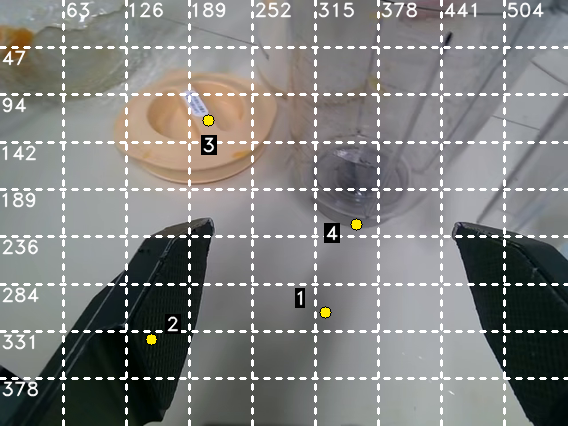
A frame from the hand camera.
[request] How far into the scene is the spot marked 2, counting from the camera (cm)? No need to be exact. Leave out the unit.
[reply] 6
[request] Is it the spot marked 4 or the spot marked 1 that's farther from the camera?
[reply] spot marked 4
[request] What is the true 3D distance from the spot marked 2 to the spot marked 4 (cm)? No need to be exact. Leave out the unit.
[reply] 21
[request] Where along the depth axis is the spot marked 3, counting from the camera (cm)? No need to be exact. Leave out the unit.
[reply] 30
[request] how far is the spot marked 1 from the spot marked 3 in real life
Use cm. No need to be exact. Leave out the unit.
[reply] 19
